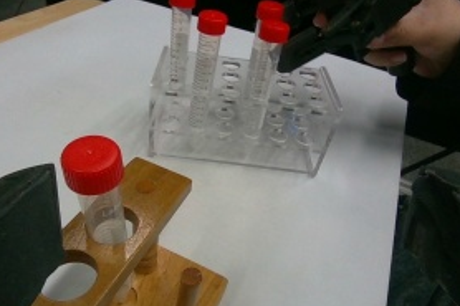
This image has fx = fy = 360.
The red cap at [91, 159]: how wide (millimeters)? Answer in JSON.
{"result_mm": 20}
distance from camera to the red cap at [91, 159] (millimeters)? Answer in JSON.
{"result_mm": 123}
